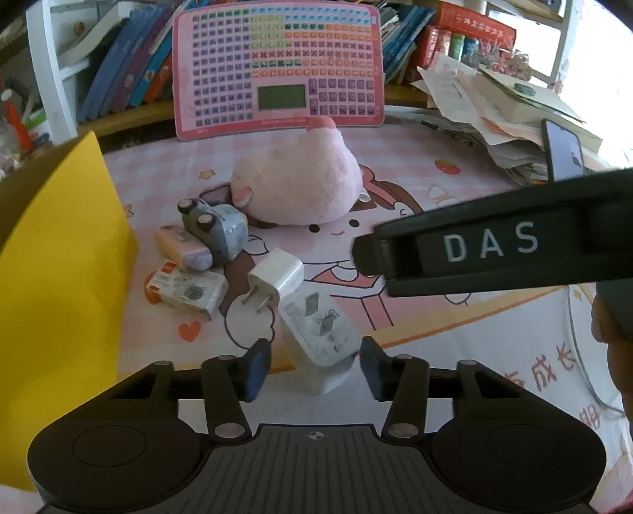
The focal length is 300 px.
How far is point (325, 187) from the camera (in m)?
0.211
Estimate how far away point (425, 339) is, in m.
0.193
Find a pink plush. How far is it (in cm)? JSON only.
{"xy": [296, 186], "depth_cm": 21.2}
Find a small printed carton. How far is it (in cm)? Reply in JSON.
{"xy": [186, 288], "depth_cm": 19.1}
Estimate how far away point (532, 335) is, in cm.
19.4
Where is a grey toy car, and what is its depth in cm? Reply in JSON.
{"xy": [215, 223], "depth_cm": 19.8}
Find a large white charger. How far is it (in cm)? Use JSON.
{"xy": [318, 336], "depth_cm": 13.6}
